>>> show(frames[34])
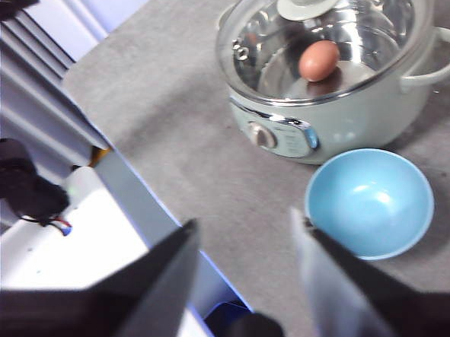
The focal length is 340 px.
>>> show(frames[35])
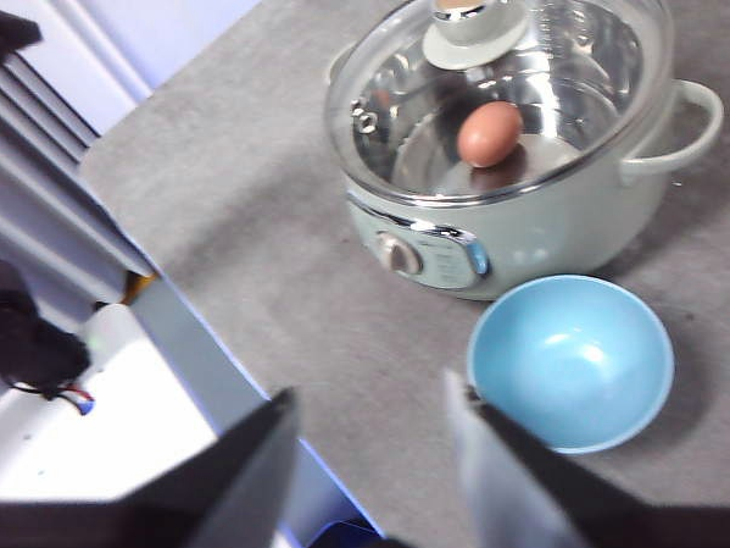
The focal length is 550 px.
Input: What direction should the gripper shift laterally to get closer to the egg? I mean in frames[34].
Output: Right.
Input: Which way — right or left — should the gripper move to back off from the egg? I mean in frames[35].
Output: Left.
